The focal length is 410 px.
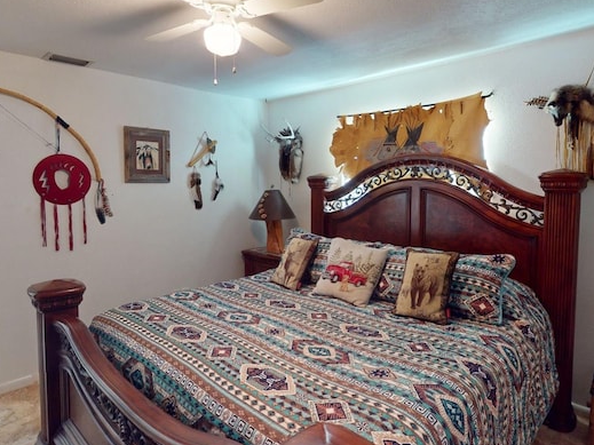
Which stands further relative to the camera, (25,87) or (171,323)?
(25,87)

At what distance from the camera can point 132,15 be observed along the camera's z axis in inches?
82.0

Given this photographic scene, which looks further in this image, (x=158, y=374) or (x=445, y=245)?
(x=445, y=245)

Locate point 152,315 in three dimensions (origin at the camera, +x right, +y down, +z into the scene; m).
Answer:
(-0.74, 0.48, 2.08)

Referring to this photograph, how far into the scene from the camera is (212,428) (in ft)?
4.07

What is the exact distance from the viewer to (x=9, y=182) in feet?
8.91

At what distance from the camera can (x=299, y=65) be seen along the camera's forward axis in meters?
2.98

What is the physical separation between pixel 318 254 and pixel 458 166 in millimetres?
1089

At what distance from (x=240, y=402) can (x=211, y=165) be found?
9.50 feet

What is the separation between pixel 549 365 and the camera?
2.14 metres

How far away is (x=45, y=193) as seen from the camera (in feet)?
9.38

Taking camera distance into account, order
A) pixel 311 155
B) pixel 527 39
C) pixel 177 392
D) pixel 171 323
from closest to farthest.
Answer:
pixel 177 392 < pixel 171 323 < pixel 527 39 < pixel 311 155

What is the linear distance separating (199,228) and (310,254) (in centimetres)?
144

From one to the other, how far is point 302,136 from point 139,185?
5.09ft

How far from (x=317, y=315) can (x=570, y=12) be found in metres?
2.00

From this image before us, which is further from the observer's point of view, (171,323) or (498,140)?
(498,140)

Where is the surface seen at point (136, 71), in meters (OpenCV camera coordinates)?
(-1.23, -1.15, 3.13)

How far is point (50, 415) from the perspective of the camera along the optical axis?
194cm

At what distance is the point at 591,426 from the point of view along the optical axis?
2.16m

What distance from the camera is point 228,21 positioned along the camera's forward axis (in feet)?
5.63

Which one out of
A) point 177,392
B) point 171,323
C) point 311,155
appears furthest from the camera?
point 311,155

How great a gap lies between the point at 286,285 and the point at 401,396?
145 centimetres

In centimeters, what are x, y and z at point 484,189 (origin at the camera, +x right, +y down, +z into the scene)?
(118, -21, 264)
